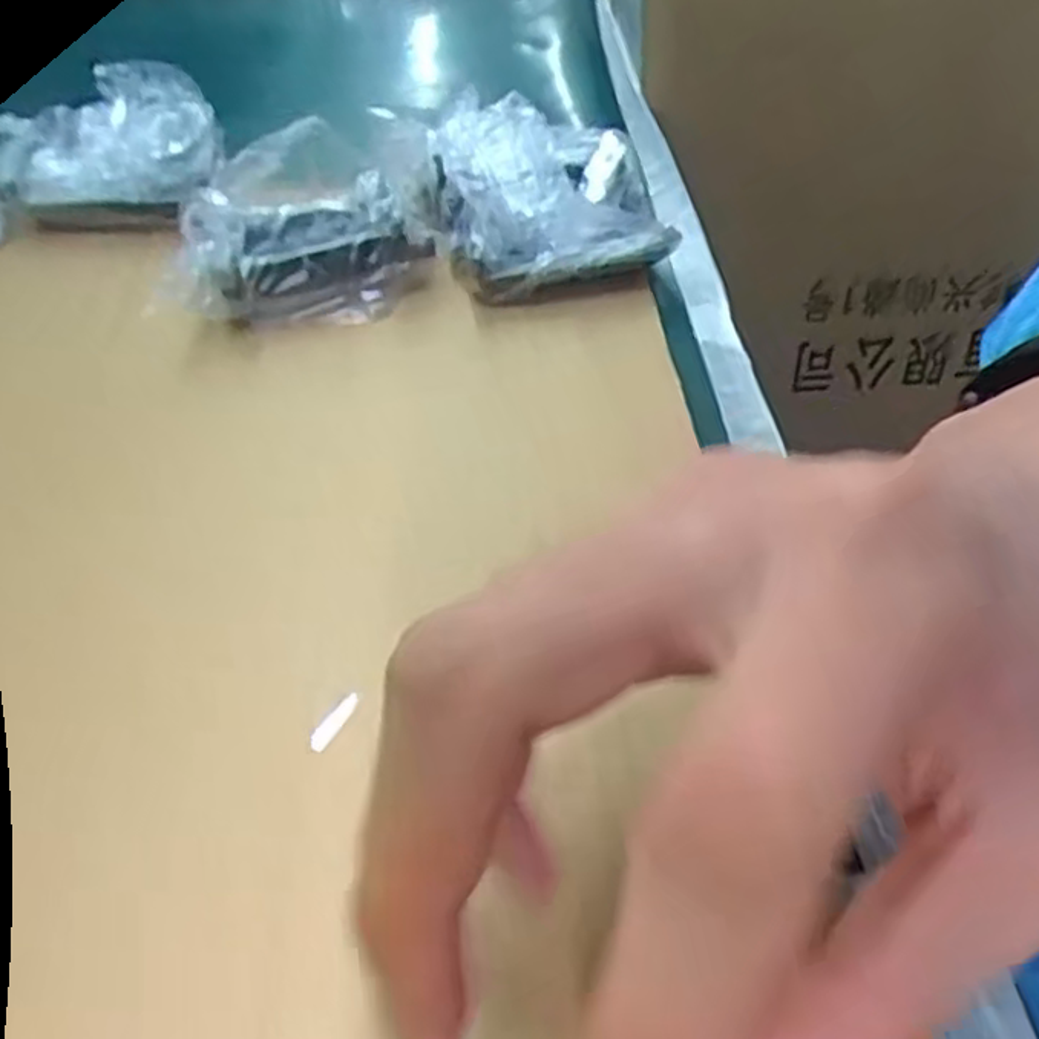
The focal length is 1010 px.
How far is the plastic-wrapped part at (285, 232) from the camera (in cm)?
34.7
